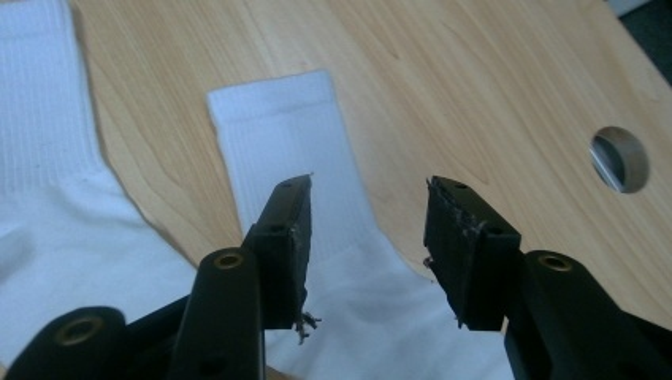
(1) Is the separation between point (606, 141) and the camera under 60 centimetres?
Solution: Yes.
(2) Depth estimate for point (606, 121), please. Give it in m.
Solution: 0.249
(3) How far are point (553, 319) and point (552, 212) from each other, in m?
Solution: 0.199
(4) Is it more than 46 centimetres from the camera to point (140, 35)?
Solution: No.
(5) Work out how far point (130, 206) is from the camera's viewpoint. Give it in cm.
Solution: 16.9
